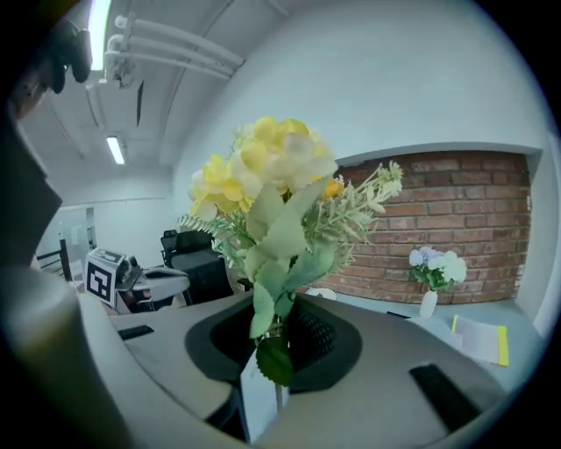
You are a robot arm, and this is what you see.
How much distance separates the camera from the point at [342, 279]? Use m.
0.63 meters.
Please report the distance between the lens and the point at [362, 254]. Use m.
0.56 meters.
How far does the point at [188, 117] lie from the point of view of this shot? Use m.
1.65 meters.
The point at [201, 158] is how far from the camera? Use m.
1.39 meters.
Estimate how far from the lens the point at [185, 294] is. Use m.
0.82 meters.
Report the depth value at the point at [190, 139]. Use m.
1.73 meters.
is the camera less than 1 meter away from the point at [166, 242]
No.
